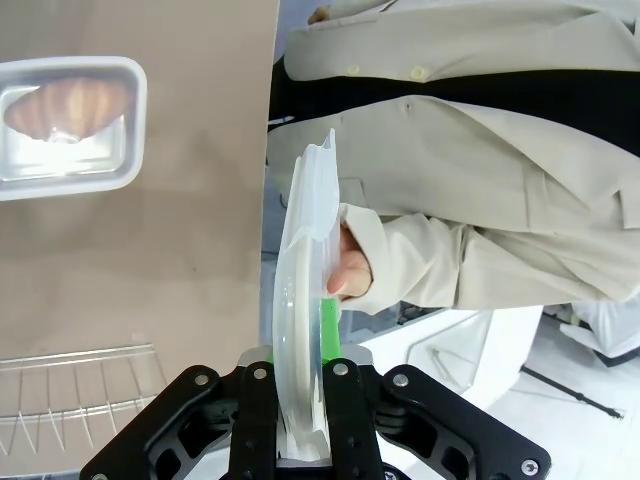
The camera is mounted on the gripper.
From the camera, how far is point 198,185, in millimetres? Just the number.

420

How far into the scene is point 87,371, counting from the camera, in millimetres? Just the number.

383

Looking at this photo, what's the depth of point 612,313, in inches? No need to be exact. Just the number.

73

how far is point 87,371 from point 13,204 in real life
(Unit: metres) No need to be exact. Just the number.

0.23

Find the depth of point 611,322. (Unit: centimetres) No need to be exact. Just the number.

186

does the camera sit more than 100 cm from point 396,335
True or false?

false

